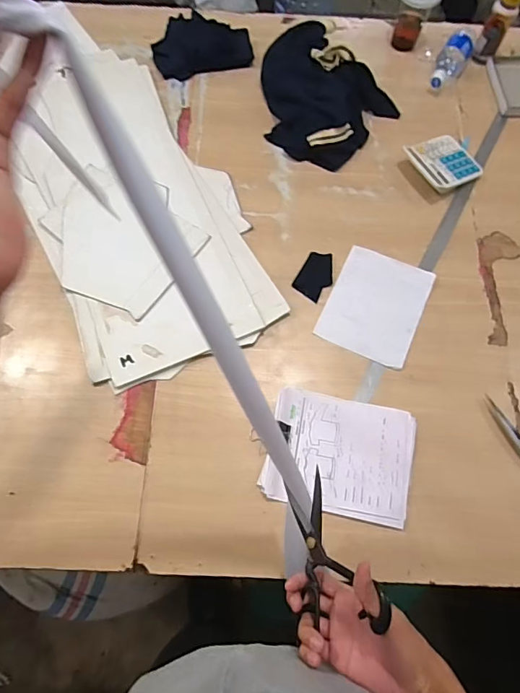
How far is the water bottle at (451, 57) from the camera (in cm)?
102.6
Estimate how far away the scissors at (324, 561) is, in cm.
50.2
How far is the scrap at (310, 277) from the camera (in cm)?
83.6
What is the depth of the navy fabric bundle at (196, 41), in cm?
102.6
